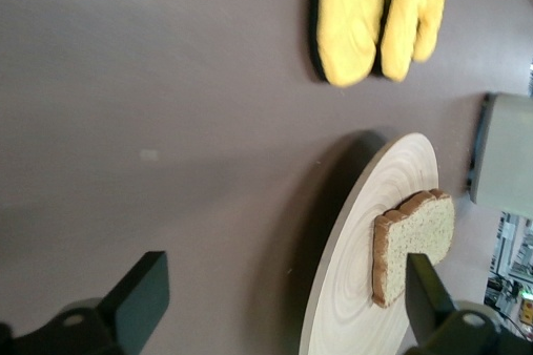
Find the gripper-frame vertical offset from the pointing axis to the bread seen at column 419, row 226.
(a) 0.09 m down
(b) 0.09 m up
(a) 0.09 m down
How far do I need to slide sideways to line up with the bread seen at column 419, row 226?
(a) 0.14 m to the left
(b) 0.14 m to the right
(b) 0.14 m to the right
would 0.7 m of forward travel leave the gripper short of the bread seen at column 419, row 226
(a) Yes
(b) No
(b) No
